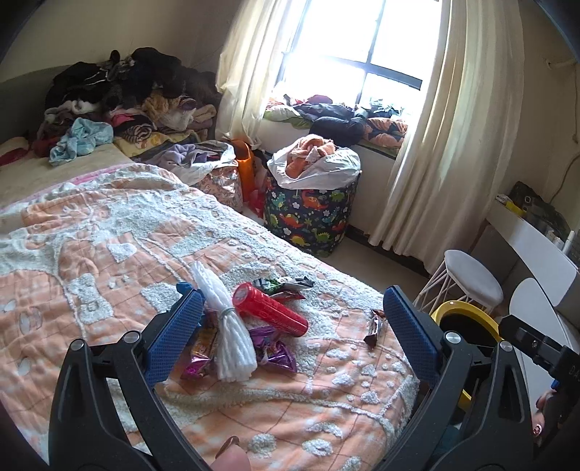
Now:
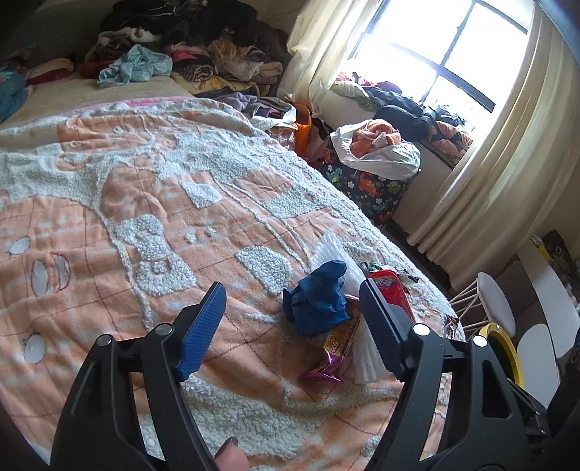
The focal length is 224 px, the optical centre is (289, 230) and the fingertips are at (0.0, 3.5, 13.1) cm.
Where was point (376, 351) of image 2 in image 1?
[236, 352]
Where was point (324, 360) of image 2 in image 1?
[190, 361]
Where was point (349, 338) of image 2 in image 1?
[212, 343]
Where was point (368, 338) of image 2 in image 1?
[224, 342]
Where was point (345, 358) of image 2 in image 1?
[211, 359]
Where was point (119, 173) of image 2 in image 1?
[68, 245]
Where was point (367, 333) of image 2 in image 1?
[224, 338]
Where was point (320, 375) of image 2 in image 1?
[187, 372]
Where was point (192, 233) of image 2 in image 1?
[113, 281]
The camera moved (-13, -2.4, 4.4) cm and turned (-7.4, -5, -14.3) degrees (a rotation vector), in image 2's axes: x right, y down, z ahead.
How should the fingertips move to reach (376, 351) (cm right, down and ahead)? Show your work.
Same point in image 1: (236, 352)
Lens distortion: too large to triangulate
Depth by eye ≈ 14.8 cm
Right of the camera ≈ 6.8 cm
Down from the camera ≈ 9.5 cm
From the fingertips = (right, down, depth) - fingertips = (6.8, 9.5, 14.8) - (0.0, 3.5, 13.1) = (6.8, 6.0, 1.7) cm
Between the fingers? no
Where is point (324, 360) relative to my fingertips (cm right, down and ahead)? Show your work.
Same point in image 1: (190, 361)
Lens distortion: too large to triangulate
Depth by eye ≈ 15.1 cm
Right of the camera ≈ 2.7 cm
Down from the camera ≈ 10.1 cm
From the fingertips = (right, down, depth) - fingertips = (2.7, 10.1, 15.1) - (0.0, 3.5, 13.1) = (2.7, 6.6, 2.0) cm
Between the fingers? no
